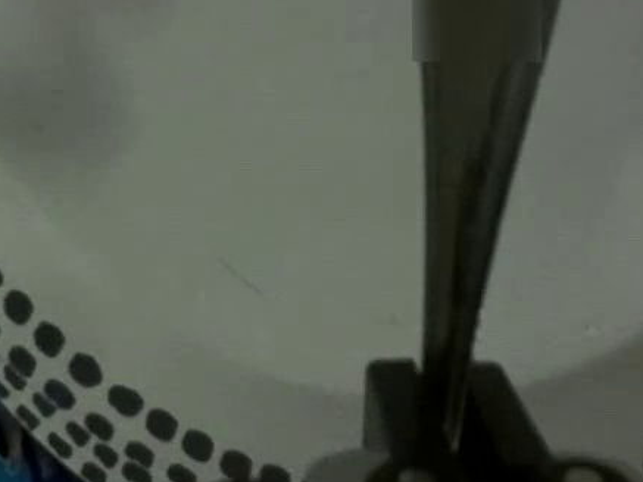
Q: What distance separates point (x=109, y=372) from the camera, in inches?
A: 10.7 in
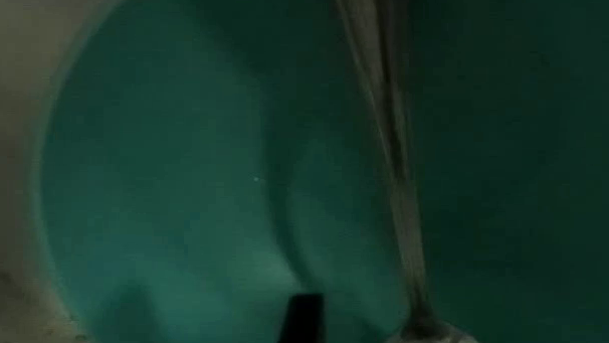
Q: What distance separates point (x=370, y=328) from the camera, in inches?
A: 9.9 in
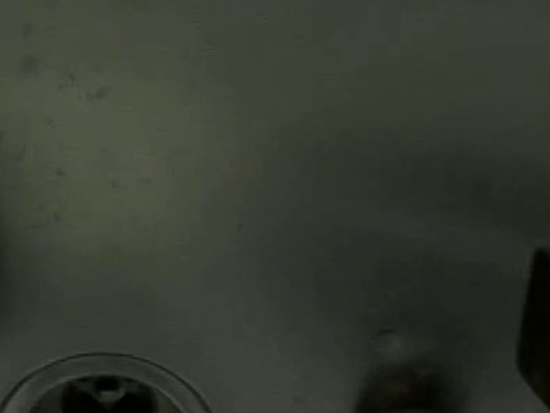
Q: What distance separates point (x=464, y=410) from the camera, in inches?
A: 20.6 in
